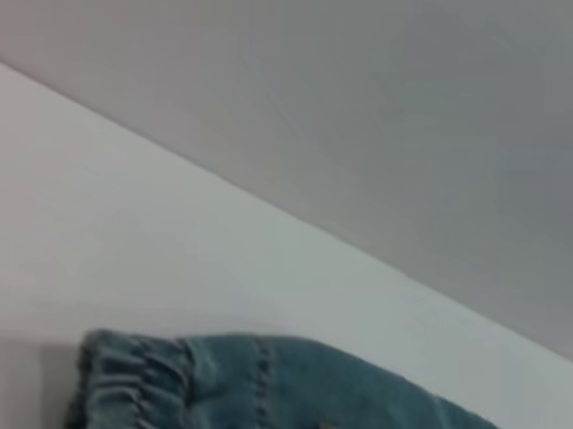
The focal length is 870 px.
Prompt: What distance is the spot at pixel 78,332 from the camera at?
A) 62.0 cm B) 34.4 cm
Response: B)

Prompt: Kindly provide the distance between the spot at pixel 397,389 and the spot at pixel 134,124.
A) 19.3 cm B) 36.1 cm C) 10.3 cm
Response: A)

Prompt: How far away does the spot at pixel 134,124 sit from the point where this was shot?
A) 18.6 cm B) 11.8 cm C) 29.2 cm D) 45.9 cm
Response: D)

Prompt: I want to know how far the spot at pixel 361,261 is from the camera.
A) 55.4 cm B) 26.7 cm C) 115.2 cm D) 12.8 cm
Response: A)

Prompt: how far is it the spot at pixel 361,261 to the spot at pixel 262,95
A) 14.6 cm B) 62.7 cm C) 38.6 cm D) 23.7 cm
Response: A)

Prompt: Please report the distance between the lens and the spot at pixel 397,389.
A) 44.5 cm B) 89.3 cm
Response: A)

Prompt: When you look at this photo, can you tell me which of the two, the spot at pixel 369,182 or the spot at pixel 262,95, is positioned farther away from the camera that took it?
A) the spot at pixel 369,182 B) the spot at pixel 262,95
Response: A)

